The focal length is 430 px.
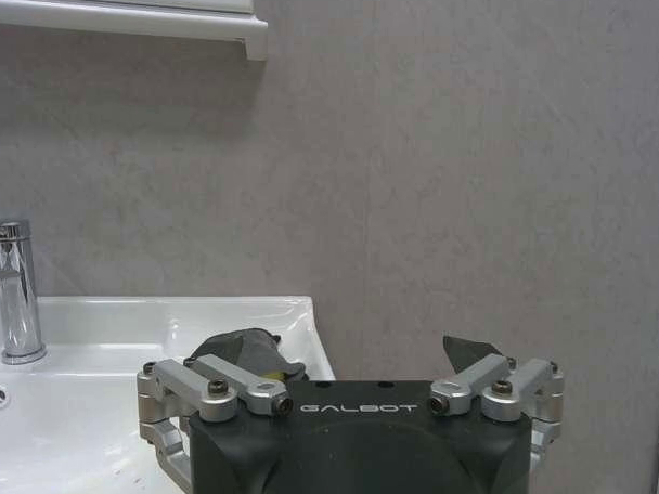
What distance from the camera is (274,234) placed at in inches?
26.66

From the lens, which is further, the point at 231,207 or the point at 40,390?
the point at 231,207

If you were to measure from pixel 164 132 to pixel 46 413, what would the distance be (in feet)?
1.354

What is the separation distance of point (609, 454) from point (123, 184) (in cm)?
100.6

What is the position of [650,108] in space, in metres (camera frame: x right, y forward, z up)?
(0.561, 0.742, 0.242)

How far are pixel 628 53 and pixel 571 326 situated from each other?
484 mm

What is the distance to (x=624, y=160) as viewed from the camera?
74.8 centimetres

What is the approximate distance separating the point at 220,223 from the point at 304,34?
31.8cm

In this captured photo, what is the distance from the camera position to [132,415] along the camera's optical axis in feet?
1.781

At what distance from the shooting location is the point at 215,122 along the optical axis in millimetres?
640

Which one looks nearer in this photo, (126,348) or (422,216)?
(126,348)

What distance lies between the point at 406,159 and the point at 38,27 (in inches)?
22.55

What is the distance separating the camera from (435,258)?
0.723 meters

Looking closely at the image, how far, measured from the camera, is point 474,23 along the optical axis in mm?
679

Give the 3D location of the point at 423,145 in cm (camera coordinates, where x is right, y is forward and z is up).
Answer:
(15.3, 69.4, 16.6)

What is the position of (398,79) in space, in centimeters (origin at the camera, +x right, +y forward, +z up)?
(10.9, 67.4, 26.7)

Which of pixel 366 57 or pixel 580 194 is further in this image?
pixel 580 194

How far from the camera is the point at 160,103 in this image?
0.625 meters

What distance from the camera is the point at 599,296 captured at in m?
0.776

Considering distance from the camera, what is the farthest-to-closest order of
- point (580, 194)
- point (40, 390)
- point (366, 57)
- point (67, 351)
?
point (580, 194), point (366, 57), point (67, 351), point (40, 390)

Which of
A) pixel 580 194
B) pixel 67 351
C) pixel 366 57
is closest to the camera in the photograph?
pixel 67 351

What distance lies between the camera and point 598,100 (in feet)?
2.383

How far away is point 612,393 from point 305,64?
2.688 ft
